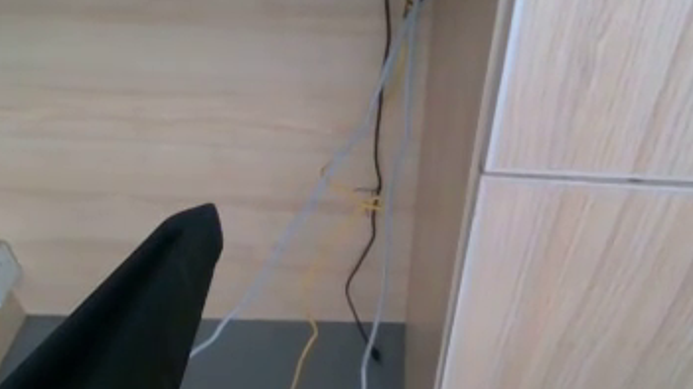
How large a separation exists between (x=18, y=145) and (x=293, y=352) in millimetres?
565

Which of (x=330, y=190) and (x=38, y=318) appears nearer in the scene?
(x=330, y=190)

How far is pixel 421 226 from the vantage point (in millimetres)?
826

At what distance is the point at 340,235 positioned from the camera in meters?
1.154

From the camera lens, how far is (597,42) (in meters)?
0.334

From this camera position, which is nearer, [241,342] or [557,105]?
[557,105]

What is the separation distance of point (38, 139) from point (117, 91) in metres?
0.164

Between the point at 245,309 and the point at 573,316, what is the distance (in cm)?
90.6

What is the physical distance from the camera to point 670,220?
411 millimetres

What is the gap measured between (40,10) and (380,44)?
43.2 centimetres

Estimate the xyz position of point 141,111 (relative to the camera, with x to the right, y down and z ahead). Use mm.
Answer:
(-286, -114, 1025)

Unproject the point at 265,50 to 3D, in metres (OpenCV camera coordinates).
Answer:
(-0.101, -0.187, 0.936)

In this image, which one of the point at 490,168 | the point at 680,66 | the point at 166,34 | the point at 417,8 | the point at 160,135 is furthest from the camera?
the point at 160,135

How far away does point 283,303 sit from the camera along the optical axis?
1290 mm

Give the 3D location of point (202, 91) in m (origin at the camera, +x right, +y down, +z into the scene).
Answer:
(-0.194, -0.139, 0.992)

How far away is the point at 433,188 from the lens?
2.191 feet

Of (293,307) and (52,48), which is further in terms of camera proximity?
(293,307)

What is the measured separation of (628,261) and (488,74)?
18.2 cm

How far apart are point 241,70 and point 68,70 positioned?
23.7cm

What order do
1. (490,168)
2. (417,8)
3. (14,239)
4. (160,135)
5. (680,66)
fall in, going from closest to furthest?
1. (680,66)
2. (490,168)
3. (417,8)
4. (160,135)
5. (14,239)

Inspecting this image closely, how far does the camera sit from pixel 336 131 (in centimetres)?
101.0

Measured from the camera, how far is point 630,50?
1.102 ft

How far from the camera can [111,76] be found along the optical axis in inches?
39.02
